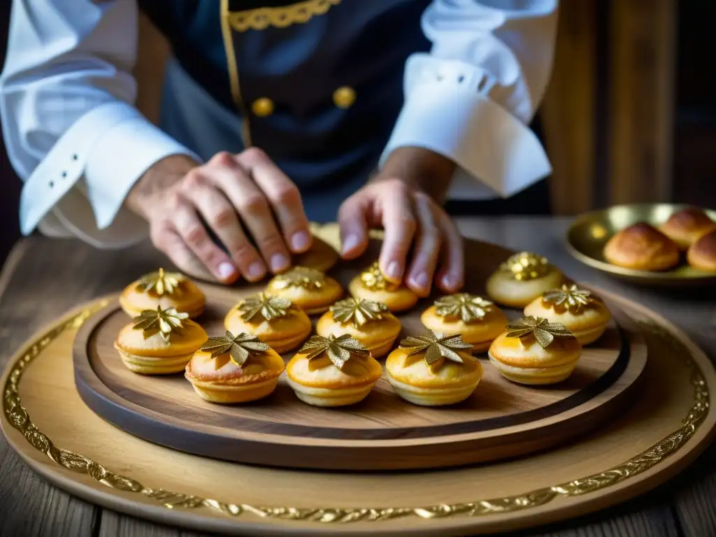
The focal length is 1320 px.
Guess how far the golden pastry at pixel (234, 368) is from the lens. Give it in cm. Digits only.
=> 85.1
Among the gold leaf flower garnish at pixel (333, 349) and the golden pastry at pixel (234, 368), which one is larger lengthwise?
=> golden pastry
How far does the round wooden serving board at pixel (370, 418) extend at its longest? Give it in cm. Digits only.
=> 35.1
